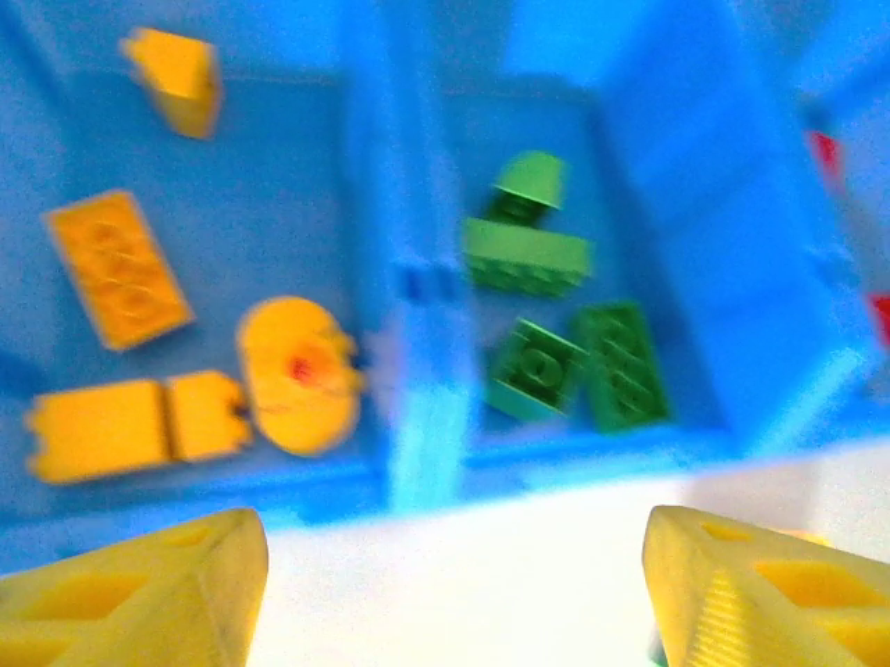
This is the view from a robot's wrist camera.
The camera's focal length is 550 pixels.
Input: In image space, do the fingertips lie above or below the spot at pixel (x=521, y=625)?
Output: above
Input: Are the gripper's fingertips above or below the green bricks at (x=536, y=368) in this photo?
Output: below
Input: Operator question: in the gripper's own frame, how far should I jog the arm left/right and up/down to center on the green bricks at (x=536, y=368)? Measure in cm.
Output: 3.6 to the right; 4.4 down
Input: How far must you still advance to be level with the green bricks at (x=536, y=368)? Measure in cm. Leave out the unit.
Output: 13.7
